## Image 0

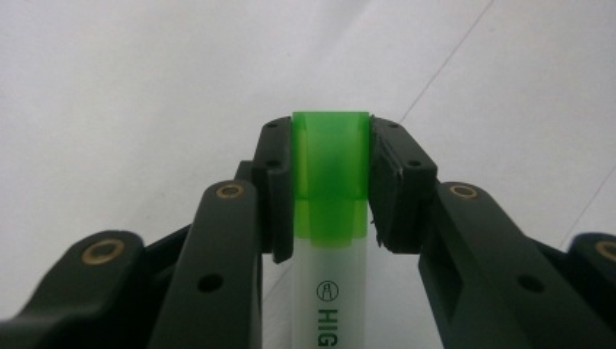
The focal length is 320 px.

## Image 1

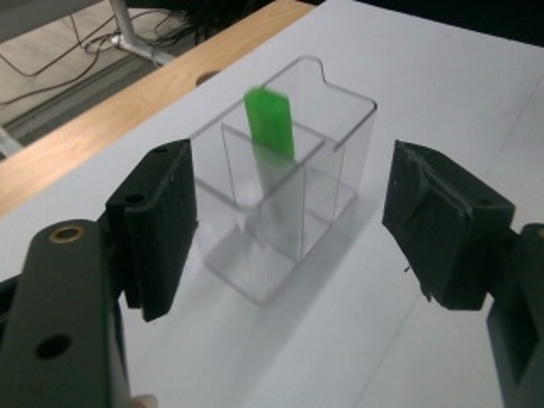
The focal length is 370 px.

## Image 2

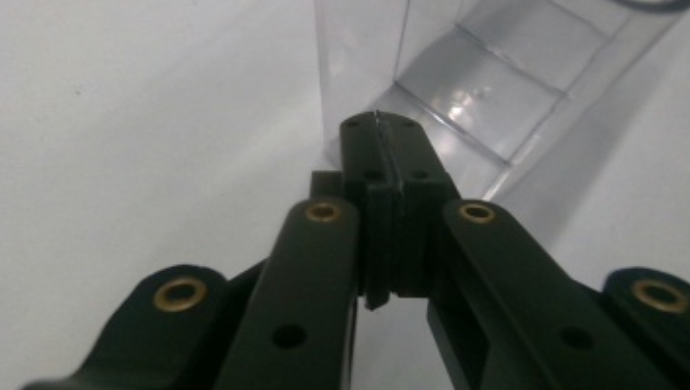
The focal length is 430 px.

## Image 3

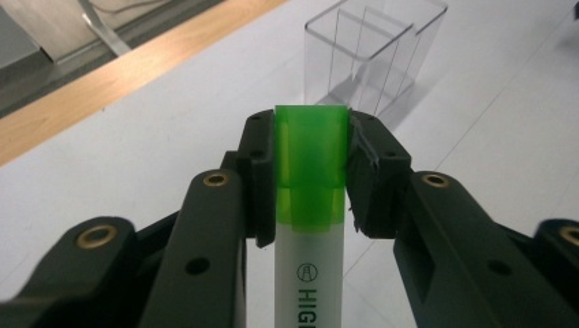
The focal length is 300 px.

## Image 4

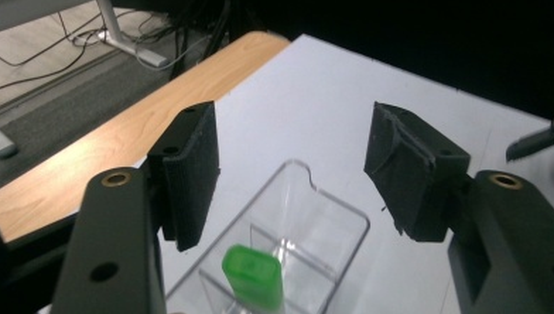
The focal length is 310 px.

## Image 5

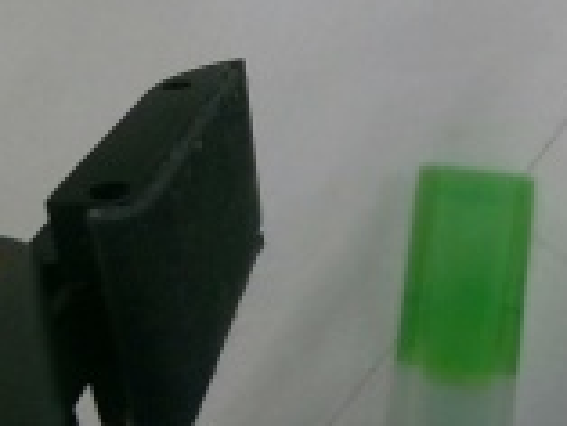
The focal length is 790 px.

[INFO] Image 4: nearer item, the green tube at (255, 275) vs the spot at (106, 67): the green tube at (255, 275)
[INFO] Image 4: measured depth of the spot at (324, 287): 9.3 in
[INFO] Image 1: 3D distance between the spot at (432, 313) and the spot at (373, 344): 1.8 in
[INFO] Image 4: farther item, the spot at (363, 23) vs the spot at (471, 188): the spot at (363, 23)
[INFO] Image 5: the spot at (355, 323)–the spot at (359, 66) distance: 2.2 in
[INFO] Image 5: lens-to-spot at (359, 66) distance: 6.7 in
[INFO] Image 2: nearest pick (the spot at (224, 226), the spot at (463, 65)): the spot at (224, 226)
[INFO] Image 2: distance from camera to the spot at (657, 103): 6.6 in
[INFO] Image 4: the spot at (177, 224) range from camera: 3.4 in
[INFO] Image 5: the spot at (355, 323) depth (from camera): 6.5 in
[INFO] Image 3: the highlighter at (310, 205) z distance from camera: 4.2 in
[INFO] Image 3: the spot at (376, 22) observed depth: 10.2 in
